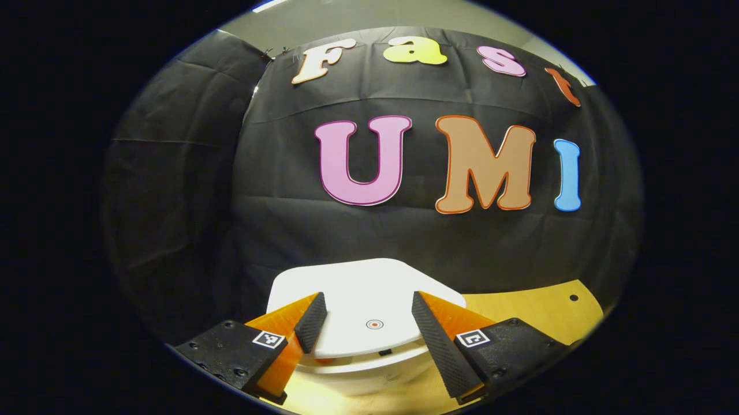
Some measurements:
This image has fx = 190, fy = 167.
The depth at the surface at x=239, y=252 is 0.691 m.
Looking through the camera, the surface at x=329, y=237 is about 0.600 m away.
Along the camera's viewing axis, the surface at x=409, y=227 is 0.515 m out.
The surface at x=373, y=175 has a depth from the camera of 0.508 m.
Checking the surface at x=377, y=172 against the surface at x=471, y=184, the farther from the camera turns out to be the surface at x=377, y=172.
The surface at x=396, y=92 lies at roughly 0.436 m from the camera.
